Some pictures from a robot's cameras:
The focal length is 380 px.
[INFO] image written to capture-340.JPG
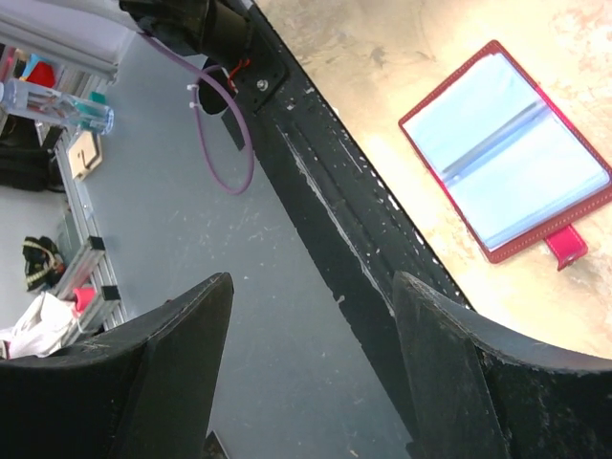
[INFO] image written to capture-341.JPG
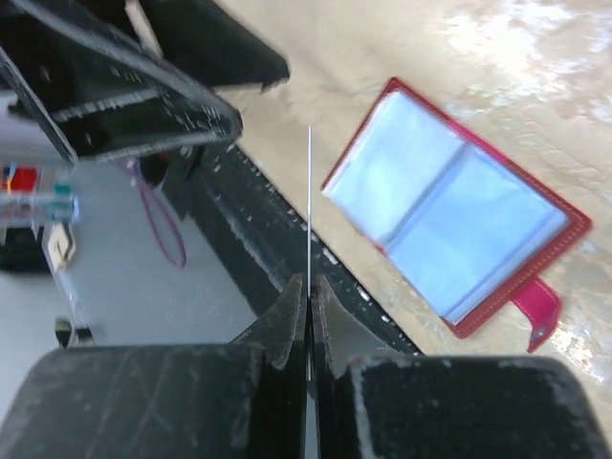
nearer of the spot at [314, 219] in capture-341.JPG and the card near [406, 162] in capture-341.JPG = the card near [406, 162] in capture-341.JPG
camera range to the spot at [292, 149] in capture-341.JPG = 33.8cm
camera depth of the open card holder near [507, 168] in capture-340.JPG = 29.6cm
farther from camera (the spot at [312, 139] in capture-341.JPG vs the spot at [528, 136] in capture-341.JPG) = the spot at [312, 139] in capture-341.JPG
